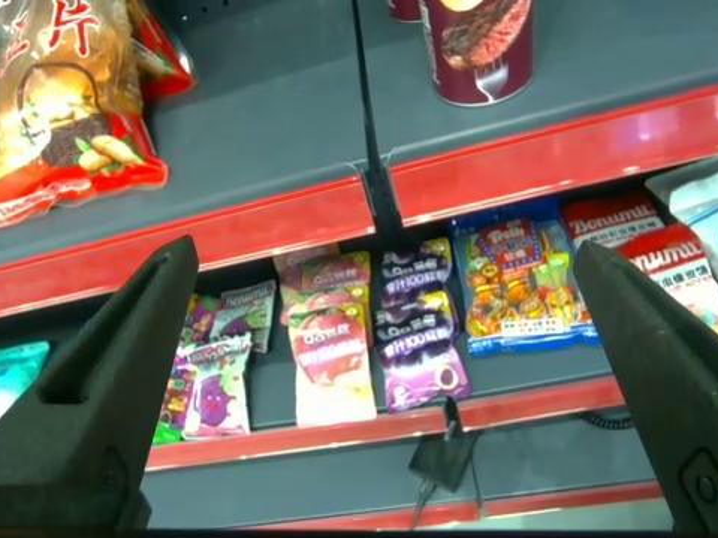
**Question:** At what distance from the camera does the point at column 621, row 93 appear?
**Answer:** 28.4 centimeters

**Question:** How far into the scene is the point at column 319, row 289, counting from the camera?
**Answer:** 76.0 centimeters

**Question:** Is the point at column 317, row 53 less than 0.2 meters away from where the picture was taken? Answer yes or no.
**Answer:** no

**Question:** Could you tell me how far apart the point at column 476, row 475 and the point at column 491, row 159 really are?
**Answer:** 83.5 centimeters

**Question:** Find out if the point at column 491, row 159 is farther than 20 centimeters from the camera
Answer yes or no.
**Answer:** yes

